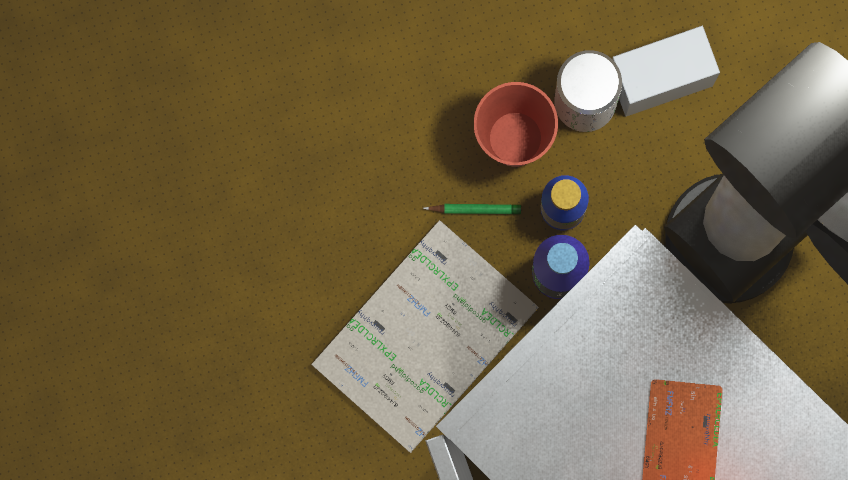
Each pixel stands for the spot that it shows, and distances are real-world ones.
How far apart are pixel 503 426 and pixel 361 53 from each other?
30.61 inches

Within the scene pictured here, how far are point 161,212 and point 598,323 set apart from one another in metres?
0.794

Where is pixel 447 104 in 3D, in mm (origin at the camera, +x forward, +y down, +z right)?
(2305, -145, 25)

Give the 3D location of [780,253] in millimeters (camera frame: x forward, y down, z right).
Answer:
(2131, 13, 353)

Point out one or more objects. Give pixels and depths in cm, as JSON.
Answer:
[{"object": "bottle", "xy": [559, 265], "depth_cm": 212.3}, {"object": "cup", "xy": [515, 123], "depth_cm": 229.6}]

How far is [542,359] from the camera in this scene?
64.24 inches

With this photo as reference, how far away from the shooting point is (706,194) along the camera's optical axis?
2.138 metres

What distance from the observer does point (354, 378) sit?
2.268 meters

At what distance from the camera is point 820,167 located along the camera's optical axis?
1593 millimetres

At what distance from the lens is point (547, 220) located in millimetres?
2257

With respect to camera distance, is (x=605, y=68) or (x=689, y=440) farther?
(x=605, y=68)

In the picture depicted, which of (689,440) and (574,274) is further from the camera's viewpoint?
(574,274)

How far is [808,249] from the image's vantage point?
2.274 metres

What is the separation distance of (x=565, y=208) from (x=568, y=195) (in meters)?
0.014

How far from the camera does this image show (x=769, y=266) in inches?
84.23

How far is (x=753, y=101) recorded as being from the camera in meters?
1.622

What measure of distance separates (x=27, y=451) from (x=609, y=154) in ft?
2.276

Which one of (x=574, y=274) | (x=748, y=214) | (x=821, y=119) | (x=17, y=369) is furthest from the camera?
(x=17, y=369)
